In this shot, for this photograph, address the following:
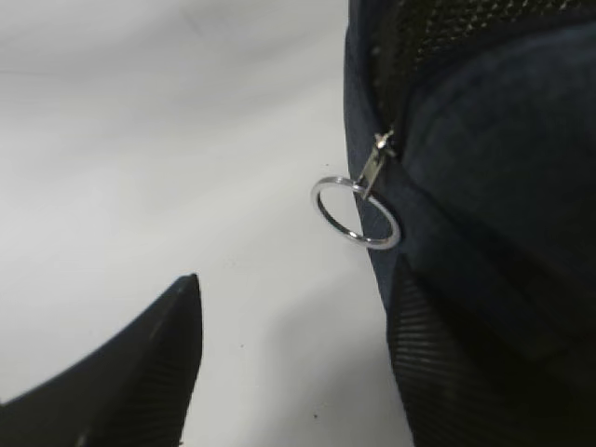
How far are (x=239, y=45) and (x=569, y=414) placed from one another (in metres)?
0.297

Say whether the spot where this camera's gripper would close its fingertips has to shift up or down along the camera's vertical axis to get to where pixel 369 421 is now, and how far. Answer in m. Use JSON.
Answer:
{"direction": "down", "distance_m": 0.056}

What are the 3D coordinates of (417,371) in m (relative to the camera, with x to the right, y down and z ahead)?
(0.025, 0.035, 0.099)

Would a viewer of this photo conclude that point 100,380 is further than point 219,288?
No

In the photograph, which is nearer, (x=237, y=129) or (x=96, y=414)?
(x=96, y=414)

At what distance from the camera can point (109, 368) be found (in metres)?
0.076

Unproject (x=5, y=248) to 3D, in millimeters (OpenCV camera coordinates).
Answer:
(-156, 22, 243)

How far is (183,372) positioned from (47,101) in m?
0.268

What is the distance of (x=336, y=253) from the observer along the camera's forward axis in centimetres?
21.7

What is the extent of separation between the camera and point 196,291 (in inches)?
4.36

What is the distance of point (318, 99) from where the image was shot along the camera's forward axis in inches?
10.85

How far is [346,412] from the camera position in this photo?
17.7cm

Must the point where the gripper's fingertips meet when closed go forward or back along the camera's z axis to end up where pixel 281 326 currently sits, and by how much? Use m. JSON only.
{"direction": "forward", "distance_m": 0.079}

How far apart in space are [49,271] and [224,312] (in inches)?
3.80

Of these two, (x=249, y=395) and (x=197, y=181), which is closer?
(x=249, y=395)

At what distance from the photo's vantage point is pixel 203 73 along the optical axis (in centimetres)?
30.2

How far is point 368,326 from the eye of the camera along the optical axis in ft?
0.641

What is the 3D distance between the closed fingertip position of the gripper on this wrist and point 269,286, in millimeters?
92

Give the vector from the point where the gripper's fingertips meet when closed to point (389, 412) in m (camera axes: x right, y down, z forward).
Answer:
(0.035, 0.052, 0.053)

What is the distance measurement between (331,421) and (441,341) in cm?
10.7

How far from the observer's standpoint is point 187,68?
1.005 ft

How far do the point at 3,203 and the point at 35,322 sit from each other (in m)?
0.084

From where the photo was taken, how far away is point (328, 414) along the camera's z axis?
6.99 inches

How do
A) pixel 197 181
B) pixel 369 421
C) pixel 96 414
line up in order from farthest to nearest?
pixel 197 181 → pixel 369 421 → pixel 96 414

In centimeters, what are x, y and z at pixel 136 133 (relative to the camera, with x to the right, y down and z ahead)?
(-9.9, -4.4, 27.9)

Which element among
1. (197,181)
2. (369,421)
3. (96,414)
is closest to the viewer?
(96,414)

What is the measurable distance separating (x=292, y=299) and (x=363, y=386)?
0.048 m
